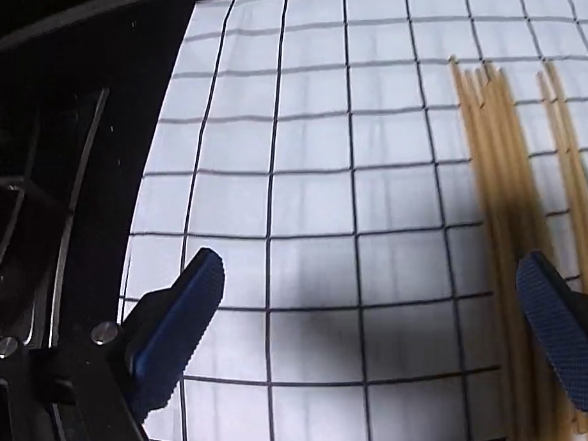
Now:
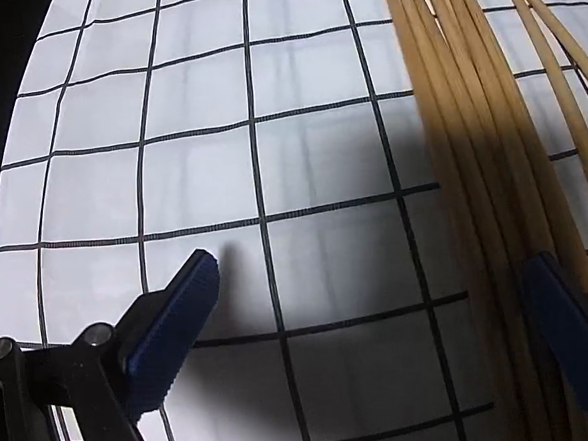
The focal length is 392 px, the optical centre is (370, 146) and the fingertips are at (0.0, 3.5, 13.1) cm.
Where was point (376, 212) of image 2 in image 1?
[431, 238]
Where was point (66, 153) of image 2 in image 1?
[208, 172]
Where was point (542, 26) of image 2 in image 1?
[559, 117]
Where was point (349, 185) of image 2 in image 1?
[415, 219]
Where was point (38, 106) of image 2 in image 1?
[182, 133]
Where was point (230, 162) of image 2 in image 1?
[335, 195]
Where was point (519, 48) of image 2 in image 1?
[540, 134]
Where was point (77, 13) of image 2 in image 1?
[208, 61]
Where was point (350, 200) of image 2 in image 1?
[416, 228]
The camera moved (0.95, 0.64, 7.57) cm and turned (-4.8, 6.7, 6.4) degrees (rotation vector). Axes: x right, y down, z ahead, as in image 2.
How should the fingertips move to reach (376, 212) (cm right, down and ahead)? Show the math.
Same point in image 1: (431, 238)
Lens distortion: too large to triangulate
Depth by eye ~ 12.9 cm
Right of the camera = (x - centre x) * depth / focal length = (376 - 370) * 12.9 / 392 = 0.2 cm
Down from the camera = (y - centre y) * depth / focal length = (212 - 146) * 12.9 / 392 = 2.2 cm
From the fingertips = (right, down, depth) - fingertips = (0.2, 2.2, 12.9) - (0.0, 3.5, 13.1) = (0.2, -1.3, -0.2) cm
Between the fingers? maybe
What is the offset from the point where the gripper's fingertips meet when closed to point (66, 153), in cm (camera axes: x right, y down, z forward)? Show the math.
Same point in image 1: (208, 172)
Lens distortion: too large to triangulate
Depth by eye ~ 12.8 cm
Right of the camera ~ -12.8 cm
Down from the camera ~ 0.3 cm
From the fingertips = (right, down, depth) - fingertips = (-12.8, 0.3, 12.8) - (0.0, 3.5, 13.1) = (-12.8, -3.2, -0.3) cm
Between the fingers? no
